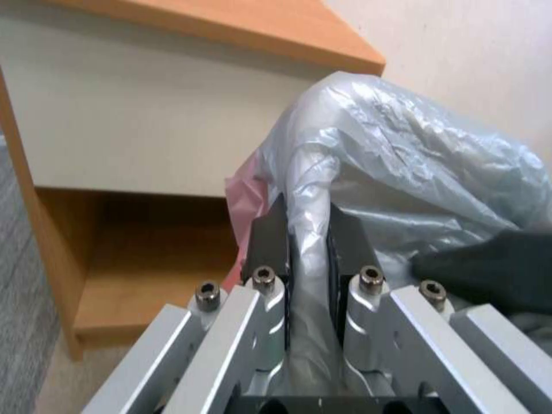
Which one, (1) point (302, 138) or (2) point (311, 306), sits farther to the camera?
(1) point (302, 138)

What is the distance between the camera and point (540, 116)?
92.8cm

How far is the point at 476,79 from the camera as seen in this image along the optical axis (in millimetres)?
800

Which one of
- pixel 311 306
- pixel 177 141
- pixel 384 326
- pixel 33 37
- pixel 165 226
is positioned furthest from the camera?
pixel 165 226

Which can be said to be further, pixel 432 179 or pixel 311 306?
pixel 432 179

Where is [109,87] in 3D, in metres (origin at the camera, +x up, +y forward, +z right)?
(0.086, 0.268, -0.160)

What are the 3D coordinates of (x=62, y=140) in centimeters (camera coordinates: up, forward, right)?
(5.1, 28.5, -21.9)

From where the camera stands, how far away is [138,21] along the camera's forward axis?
23.7cm

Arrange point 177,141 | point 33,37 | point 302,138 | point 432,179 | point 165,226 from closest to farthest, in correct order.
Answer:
point 302,138, point 432,179, point 33,37, point 177,141, point 165,226

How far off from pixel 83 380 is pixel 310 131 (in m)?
0.518

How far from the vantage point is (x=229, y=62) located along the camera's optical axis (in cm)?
27.9

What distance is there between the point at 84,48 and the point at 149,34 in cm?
5.7

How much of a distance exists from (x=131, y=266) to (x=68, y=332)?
121 mm

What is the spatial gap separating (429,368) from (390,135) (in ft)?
0.311

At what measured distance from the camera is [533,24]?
75.5 centimetres

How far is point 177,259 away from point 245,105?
0.335m

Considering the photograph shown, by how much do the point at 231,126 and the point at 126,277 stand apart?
0.330 meters

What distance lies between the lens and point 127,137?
29.9cm

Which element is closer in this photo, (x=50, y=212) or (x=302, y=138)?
(x=302, y=138)

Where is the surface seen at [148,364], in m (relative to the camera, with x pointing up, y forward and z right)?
(-0.030, 0.069, -0.032)

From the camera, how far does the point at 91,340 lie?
0.462 meters

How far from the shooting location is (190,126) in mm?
307

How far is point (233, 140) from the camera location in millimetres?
326
